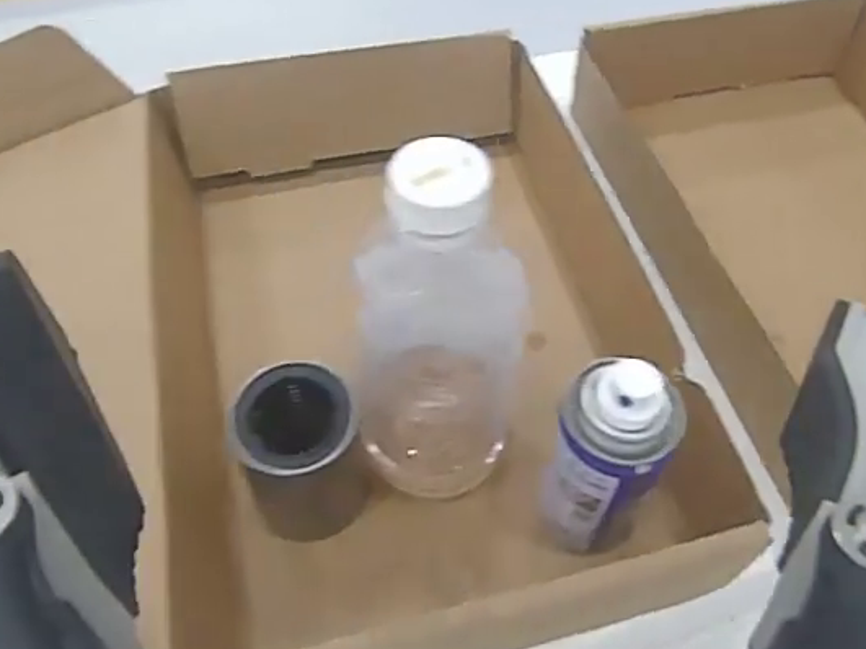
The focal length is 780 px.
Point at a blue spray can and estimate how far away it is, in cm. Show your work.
Pixel: (610, 455)
Edge pixels: (558, 425), (656, 484)
Size in the image = √((656 − 558)² + (484 − 425)²) = 114 px
True size ≈ 4.1 cm
Distance = focal length × true size ÷ size in the image = 780 × 4.1 ÷ 114 = 28.1 cm
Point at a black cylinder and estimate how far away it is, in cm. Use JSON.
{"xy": [296, 442], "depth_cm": 31.8}
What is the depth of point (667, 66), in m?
0.51
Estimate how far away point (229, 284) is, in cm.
43.0
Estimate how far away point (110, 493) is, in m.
0.11
